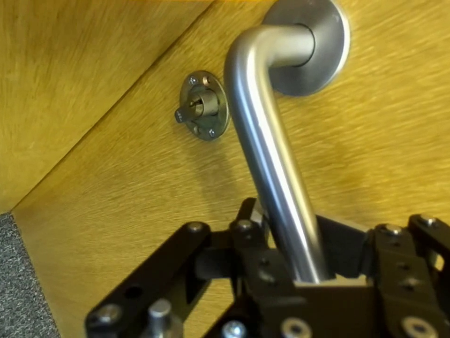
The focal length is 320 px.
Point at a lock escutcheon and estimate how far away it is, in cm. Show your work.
Pixel: (216, 124)
Edges: (196, 136), (212, 74)
Apparent span = √((212 − 196)² + (136 − 74)²) = 64 px
Real span ≈ 4.6 cm
Distance = focal length × real span / apparent span = 320 × 4.6 / 64 = 23.0 cm
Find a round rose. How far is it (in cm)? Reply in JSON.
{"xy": [326, 61], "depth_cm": 14.9}
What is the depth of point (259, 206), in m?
0.143
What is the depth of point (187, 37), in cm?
21.5
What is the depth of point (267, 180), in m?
0.124
